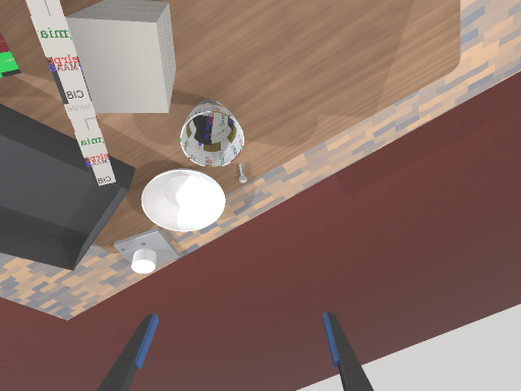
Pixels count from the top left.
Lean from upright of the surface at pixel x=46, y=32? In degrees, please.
~69 degrees
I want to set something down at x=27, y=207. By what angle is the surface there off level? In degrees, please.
~0 degrees
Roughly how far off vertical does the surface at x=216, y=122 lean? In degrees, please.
~90 degrees
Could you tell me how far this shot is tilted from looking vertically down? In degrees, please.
~41 degrees
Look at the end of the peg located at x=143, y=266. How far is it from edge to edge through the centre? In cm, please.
~3.8 cm
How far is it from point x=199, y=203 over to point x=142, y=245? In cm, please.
~13.0 cm
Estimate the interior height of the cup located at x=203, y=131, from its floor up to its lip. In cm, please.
~5.9 cm
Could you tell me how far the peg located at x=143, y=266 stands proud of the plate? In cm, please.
~2.4 cm
